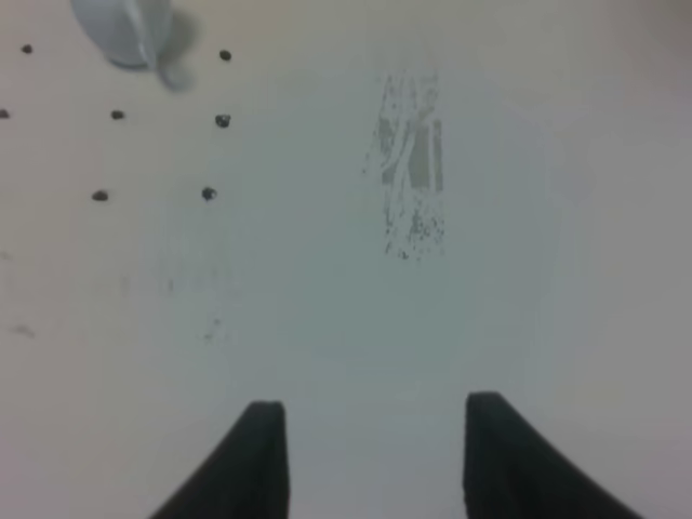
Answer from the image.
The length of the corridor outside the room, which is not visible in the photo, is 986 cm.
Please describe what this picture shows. The picture shows a pale, worn surface with scuff marks and several dark spots, a light grey object partly in view at the upper left, and two dark gripper fingers at the bottom edge.
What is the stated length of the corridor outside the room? 986 cm
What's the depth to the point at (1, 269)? From the lens, the point at (1, 269) is about 42.0 cm away.
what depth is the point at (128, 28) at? The point at (128, 28) sits 47.2 cm from the camera.
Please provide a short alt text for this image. Two dark gripper fingers over a scuffed, pale surface.
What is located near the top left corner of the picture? It is a light grey, rounded object with a narrow strip running down it, only partly in view.
